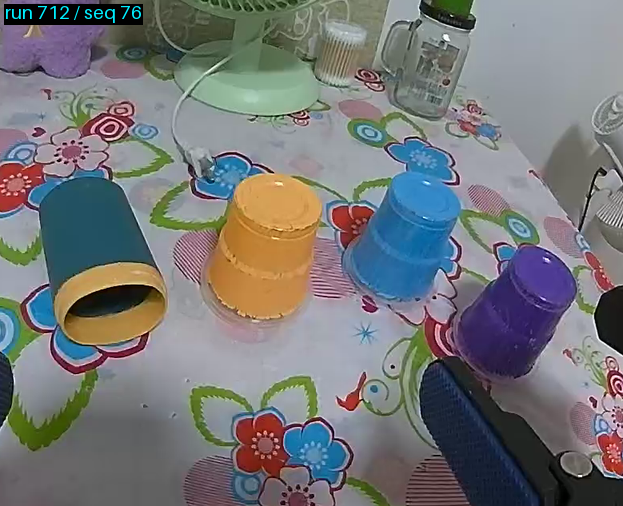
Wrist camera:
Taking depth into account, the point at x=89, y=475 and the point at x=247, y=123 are 15.1 inches apart.
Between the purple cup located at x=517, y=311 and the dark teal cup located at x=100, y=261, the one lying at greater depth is the purple cup.
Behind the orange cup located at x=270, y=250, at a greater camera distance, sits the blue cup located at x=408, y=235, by 1.7 inches.
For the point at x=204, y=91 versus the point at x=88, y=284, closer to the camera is the point at x=88, y=284.
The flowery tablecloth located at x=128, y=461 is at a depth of 9.3 inches.
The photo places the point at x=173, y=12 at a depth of 22.7 inches.
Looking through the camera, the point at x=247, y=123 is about 19.8 inches away.
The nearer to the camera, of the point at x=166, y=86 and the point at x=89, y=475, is the point at x=89, y=475.
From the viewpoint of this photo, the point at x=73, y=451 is 9.0 inches away.
